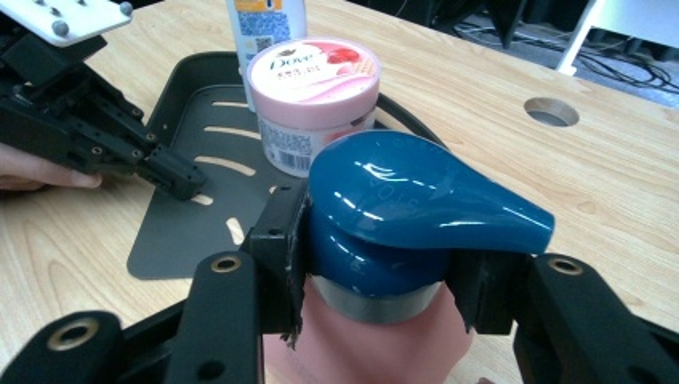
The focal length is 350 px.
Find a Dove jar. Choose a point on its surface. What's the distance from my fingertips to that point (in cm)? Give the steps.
Where the fingertips would meet: at (366, 212), depth ≈ 11.2 cm
Dove jar: at (313, 74), depth ≈ 24.4 cm
Forward = object depth − fingertip depth = 24.4 − 11.2 = 13.2 cm
Right of the fingertips ≈ -2.7 cm
Down from the fingertips ≈ -8.9 cm
Distance = √(forward² + right² + down²) = √(13.2² + (-2.7)² + (-8.9)²) = 16.1 cm
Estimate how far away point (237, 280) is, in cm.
6.5
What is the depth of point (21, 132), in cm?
19.3
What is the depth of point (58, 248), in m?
0.232
